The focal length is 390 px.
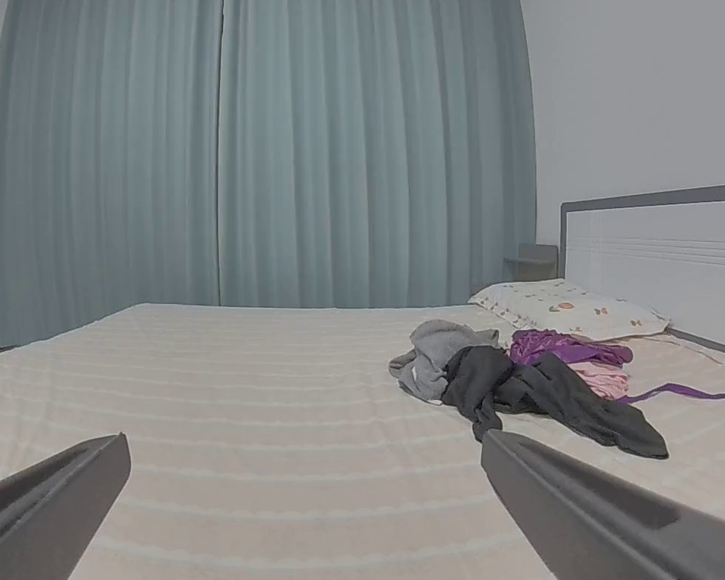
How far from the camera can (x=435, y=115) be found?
73.69 inches

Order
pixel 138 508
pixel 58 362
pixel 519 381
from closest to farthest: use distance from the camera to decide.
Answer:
pixel 138 508 → pixel 519 381 → pixel 58 362

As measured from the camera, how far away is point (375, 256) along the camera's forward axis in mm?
1956

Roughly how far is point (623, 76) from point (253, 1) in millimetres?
1824

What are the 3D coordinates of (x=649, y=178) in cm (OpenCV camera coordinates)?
(100.7, -36.0, 115.4)

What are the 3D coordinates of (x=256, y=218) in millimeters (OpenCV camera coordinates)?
(-533, -363, 1879)

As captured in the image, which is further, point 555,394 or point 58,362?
point 58,362

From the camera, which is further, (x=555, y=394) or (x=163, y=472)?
(x=555, y=394)

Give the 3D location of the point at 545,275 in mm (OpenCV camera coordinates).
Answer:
(885, -59, 1801)

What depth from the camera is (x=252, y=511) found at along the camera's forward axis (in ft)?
1.370

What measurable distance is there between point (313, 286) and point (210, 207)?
2.214 feet

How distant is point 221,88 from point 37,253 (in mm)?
1498

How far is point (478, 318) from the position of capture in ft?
4.744

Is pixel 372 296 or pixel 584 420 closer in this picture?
pixel 584 420

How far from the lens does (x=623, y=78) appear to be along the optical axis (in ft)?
3.908

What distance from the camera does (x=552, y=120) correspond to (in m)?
1.726

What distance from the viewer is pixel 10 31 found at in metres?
1.533

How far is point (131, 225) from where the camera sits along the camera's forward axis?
1831 mm

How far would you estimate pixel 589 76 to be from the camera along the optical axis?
1388 mm

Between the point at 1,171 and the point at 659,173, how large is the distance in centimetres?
331.7

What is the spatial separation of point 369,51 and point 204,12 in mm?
955

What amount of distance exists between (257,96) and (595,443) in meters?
1.961

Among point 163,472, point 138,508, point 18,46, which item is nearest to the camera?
point 138,508
